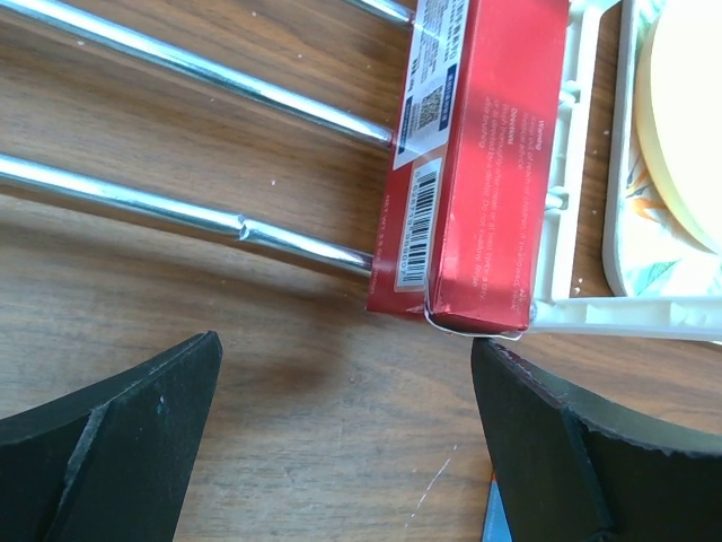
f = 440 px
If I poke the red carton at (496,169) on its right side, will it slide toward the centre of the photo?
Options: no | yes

yes

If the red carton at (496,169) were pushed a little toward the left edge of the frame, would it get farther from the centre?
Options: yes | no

no

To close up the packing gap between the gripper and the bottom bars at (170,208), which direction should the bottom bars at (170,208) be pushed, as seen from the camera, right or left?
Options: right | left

right

